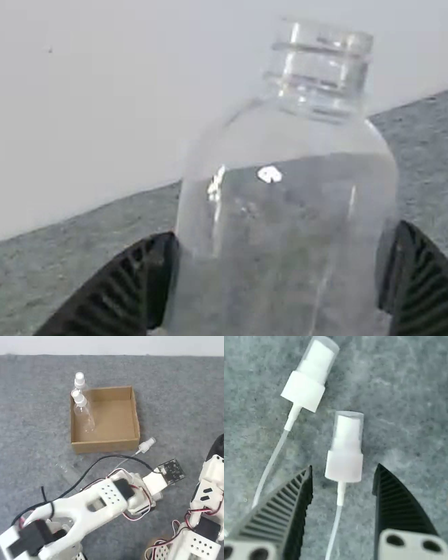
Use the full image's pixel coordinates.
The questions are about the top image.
Compare the depth of the surface at (x=356, y=198) and the surface at (x=84, y=6). Which is farther?
Answer:
The surface at (x=84, y=6), I'd say.
I want to know how far the surface at (x=101, y=183) is from the camera. Give it in inches.
Answer:
Somewhere near 19.7 inches.
How far off is the surface at (x=396, y=161) from whoever took this picture? Give it in inches.
Answer:
Its depth is about 18.6 inches.
what is distance of the surface at (x=132, y=41) to the camera
Give it in inches.
Answer:
Maybe 18.4 inches.
Check: the surface at (x=255, y=15) nearer than 41 inches to camera? (Y/N)
Answer:
Y.
